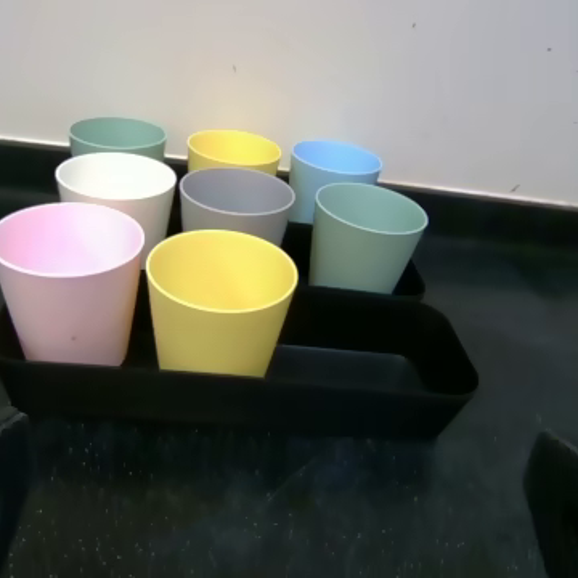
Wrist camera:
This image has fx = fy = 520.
<question>Width of the yellow cup at (222, 273) greater than 3.7 centimeters? Return a boolean.</question>
<answer>true</answer>
<question>what is distance of the black tray at (389, 352) to the camera
(Unit: centimeters) Answer in a sentence.</question>
<answer>Looking through the camera, the black tray at (389, 352) is about 36.4 centimeters away.</answer>
<question>From the camera, how far is the yellow cup at (222, 273) (centimeters)? Answer in a sentence.</question>
<answer>In this image, the depth of the yellow cup at (222, 273) is roughly 31.9 centimeters.</answer>
